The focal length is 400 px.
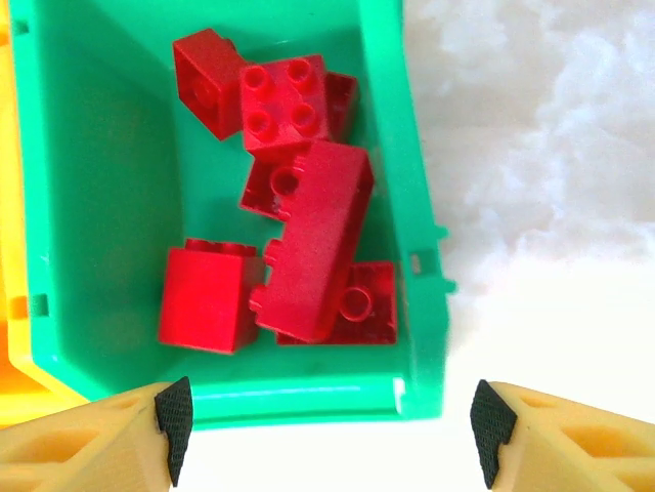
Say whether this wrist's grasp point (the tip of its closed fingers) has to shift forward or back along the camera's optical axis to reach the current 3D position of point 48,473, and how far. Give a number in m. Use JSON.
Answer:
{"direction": "back", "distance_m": 0.037}

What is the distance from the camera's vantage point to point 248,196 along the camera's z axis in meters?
0.170

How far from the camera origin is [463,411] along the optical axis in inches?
6.79

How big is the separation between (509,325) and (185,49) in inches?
6.96

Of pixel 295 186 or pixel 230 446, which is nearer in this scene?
pixel 295 186

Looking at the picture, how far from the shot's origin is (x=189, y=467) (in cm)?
19.5

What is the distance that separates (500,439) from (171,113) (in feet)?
0.645

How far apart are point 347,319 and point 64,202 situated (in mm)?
107

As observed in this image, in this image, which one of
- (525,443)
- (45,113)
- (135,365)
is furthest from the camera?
(135,365)

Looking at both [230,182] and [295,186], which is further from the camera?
[230,182]

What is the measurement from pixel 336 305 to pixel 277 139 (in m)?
0.064

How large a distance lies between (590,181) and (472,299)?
69mm

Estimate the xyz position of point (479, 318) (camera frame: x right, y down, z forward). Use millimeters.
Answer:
(65, 29, 173)

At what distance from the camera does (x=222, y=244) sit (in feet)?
0.538

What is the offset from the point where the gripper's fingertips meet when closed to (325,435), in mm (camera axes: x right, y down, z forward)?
(-1, 49, 90)

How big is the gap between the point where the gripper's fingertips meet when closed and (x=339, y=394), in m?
0.049

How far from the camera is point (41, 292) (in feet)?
0.401

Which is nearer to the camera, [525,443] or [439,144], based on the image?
[525,443]

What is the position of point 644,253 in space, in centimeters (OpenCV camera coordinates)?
(12.9, 0.1, 16.2)

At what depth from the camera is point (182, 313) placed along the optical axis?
15.8 centimetres

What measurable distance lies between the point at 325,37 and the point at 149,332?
15.3 centimetres

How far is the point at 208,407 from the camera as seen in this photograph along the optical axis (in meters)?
0.150

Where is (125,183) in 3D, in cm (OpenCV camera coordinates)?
(-8.2, -2.7, 16.2)

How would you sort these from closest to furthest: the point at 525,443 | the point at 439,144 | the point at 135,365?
the point at 525,443
the point at 135,365
the point at 439,144

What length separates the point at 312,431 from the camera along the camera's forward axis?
0.185 meters

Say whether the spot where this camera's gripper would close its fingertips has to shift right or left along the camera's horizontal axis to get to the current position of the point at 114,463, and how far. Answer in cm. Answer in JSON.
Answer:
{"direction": "left", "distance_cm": 3.5}

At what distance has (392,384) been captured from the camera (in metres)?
0.137
